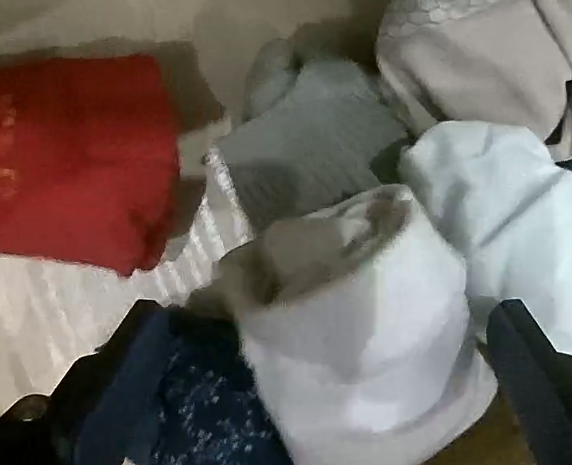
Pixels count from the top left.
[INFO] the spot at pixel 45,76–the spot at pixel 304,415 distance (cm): 13.5
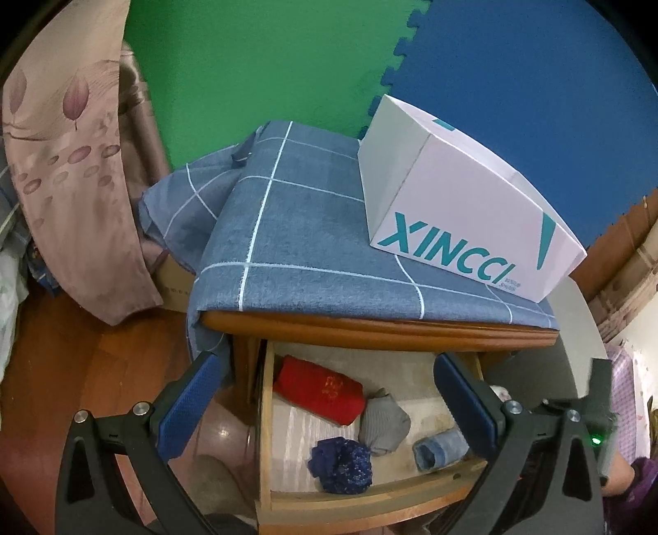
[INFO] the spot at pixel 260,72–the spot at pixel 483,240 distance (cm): 50.5
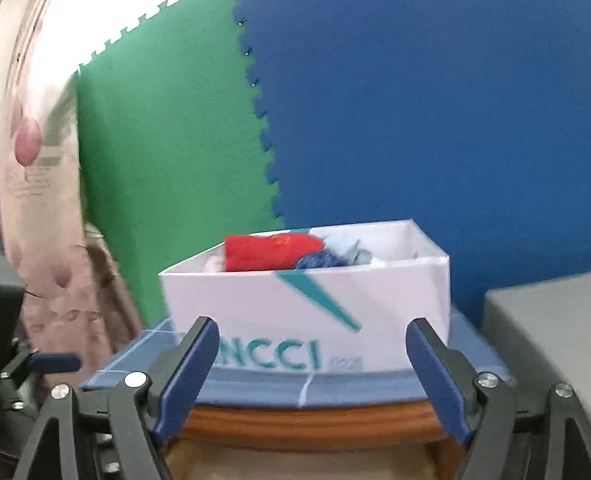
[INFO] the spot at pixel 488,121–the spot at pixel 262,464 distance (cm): 78.2
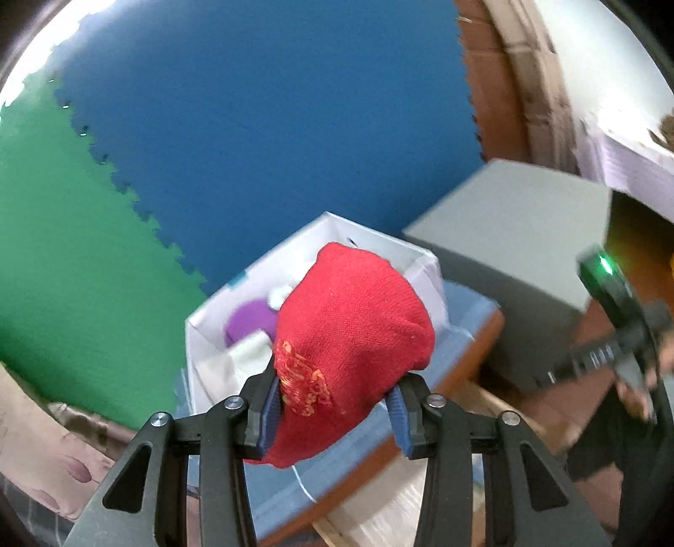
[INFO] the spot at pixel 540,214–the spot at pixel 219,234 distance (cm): 68.5
